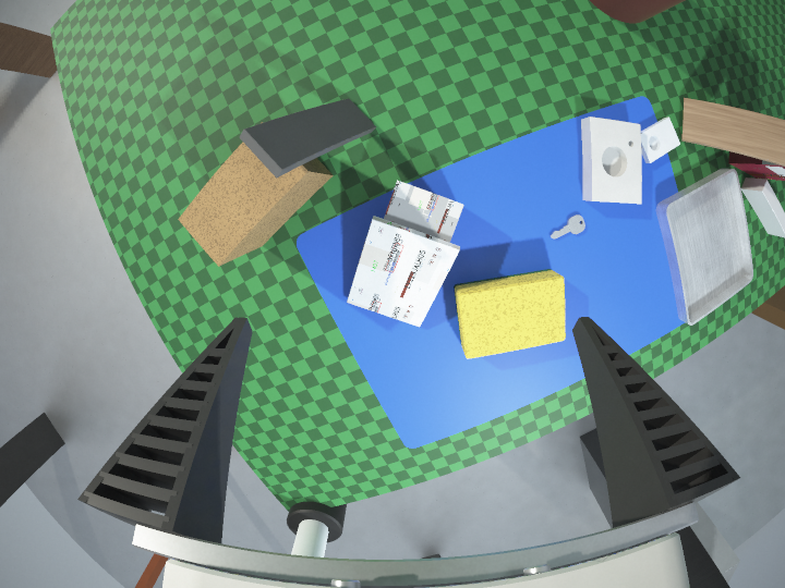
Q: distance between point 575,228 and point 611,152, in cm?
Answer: 10 cm
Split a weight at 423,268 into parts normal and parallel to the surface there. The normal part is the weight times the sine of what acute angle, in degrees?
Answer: 65°
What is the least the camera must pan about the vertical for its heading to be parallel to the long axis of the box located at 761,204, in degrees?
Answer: 62°
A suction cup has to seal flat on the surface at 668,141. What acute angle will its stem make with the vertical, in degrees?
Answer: 0°
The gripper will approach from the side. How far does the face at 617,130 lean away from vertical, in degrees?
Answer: 90°
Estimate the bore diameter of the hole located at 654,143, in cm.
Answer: 2 cm
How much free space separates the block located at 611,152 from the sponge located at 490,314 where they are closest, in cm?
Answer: 9 cm
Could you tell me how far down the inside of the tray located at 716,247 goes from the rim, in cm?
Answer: 2 cm
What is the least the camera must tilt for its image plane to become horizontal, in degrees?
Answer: 16°
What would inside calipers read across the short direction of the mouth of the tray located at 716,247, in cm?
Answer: 15 cm
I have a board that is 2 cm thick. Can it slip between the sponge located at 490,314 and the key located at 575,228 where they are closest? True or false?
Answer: True
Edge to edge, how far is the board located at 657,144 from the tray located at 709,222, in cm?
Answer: 5 cm
